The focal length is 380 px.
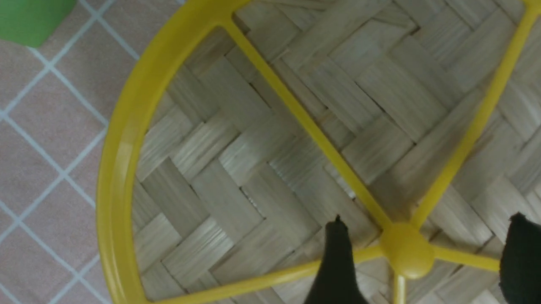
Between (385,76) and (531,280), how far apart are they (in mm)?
122

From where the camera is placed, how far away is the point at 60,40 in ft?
0.699

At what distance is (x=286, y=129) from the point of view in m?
0.196

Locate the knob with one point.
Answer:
(408, 251)

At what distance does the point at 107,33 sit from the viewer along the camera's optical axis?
0.695 feet

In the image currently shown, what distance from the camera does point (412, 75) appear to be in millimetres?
194

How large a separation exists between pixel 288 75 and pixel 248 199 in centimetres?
6.8

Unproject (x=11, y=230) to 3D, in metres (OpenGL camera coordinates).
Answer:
(-0.152, -0.044, -0.224)

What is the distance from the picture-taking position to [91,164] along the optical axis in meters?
0.219

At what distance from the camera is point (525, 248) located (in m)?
0.109

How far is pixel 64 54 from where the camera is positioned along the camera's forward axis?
214mm

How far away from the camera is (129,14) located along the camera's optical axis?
211mm

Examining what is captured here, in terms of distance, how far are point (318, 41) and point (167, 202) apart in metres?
0.114

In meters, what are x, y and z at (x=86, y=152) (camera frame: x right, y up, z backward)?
(-0.106, 0.002, -0.220)

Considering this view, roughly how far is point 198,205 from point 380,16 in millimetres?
134
